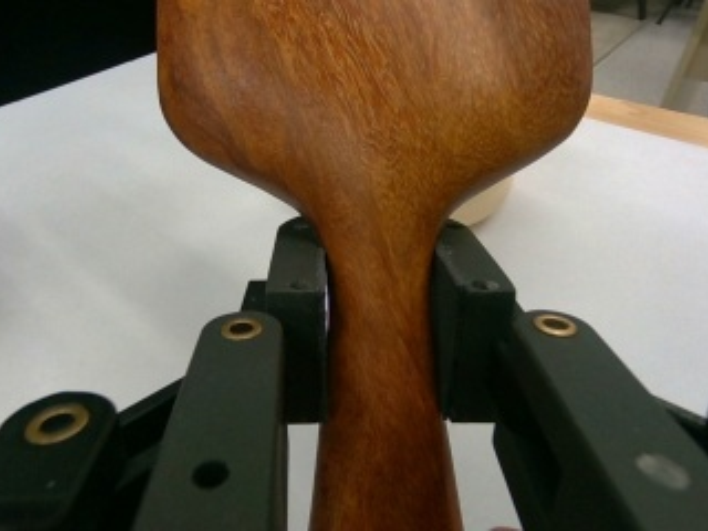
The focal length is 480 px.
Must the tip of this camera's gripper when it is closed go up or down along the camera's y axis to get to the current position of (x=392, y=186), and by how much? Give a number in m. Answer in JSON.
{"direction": "up", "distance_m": 0.020}

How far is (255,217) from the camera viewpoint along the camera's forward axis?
298 mm

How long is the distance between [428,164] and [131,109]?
416mm

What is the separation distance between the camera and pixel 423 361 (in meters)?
0.085

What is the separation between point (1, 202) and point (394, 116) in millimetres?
344

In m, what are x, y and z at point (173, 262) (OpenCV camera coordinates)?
(-0.102, -0.002, 0.268)

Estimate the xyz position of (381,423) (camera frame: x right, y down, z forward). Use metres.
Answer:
(0.005, 0.026, 0.080)

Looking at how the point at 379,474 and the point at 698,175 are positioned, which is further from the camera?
the point at 698,175

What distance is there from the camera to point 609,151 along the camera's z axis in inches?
13.65

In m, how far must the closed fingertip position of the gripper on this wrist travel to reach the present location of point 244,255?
0.172

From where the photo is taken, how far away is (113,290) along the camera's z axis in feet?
0.827

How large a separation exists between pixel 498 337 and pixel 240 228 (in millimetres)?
234

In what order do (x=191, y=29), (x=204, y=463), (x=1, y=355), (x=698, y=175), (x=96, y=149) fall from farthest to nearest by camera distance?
(x=96, y=149) → (x=698, y=175) → (x=1, y=355) → (x=191, y=29) → (x=204, y=463)

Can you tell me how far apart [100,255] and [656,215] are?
0.328 m

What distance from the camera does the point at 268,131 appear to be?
7.9 centimetres

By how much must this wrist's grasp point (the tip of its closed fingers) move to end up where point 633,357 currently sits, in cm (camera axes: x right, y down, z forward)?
(11.9, 3.4, 10.3)

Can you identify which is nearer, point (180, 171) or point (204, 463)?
point (204, 463)

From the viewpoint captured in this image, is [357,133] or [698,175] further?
[698,175]

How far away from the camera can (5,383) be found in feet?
0.687

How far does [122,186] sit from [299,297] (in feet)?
0.987

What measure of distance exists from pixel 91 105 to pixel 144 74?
7.7 cm

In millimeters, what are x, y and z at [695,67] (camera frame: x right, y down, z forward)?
(886, -515, 1275)

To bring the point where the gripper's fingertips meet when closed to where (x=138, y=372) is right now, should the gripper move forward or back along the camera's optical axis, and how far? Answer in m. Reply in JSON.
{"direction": "forward", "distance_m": 0.100}

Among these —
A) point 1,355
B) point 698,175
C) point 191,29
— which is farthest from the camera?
point 698,175

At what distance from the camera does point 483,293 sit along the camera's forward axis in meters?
0.073

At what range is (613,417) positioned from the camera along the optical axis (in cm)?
5.6

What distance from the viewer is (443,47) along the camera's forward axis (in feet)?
0.255
